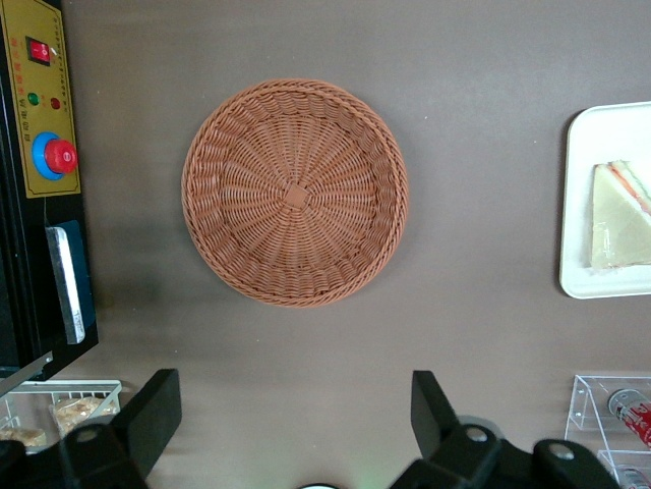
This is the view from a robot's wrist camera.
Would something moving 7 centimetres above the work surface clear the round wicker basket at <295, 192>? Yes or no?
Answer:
Yes.
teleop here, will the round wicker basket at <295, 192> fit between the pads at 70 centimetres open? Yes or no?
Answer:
Yes.
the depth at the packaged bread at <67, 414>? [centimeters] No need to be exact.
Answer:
Its depth is about 63 centimetres.
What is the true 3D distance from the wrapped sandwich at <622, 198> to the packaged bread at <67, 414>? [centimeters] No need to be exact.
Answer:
About 89 centimetres, straight-line.
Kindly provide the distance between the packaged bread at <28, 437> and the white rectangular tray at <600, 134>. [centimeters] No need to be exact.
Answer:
Close to 91 centimetres.
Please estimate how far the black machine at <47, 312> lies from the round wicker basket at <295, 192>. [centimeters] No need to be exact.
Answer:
Somewhere around 35 centimetres.
